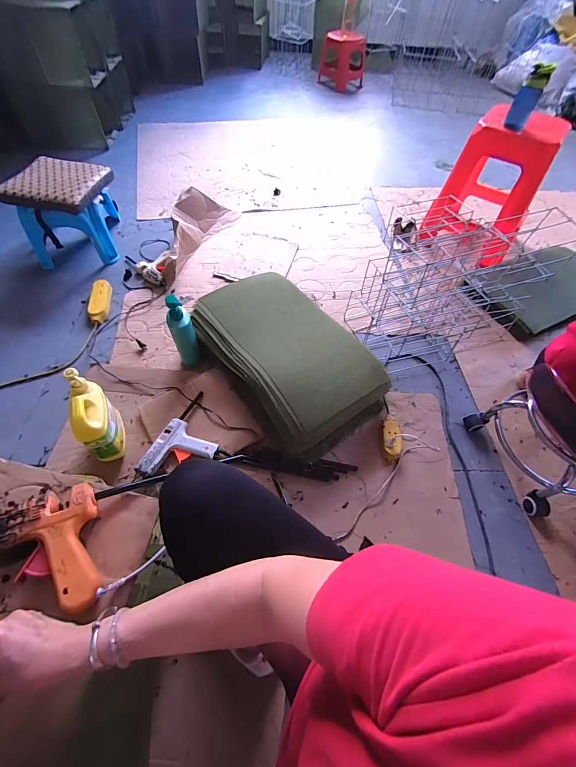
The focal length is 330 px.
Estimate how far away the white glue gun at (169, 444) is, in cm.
88.0
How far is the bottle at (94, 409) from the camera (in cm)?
82.8
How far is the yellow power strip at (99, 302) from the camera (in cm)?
120.0
